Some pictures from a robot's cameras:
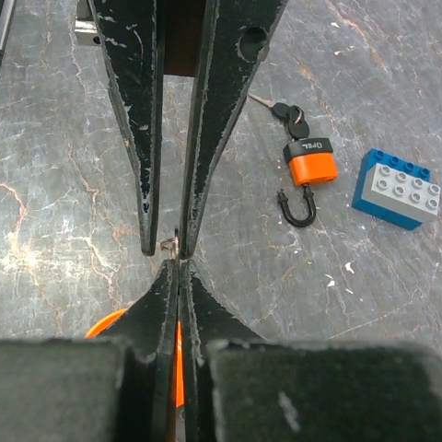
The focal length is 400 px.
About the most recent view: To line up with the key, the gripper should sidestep right.
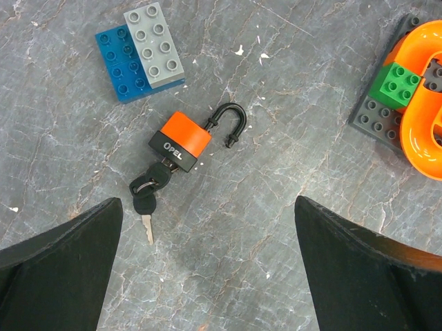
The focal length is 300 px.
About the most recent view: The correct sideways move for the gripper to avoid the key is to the right.
